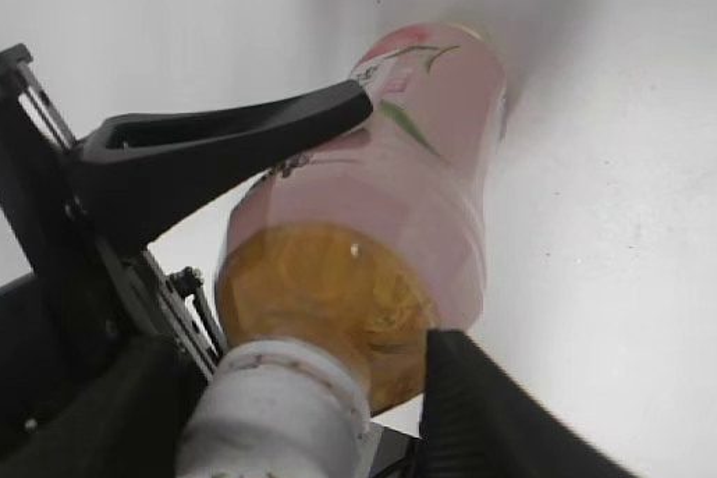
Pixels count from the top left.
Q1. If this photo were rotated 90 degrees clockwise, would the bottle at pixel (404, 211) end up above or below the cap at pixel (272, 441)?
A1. Below.

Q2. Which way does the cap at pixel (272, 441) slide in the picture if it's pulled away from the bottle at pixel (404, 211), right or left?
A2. Left.

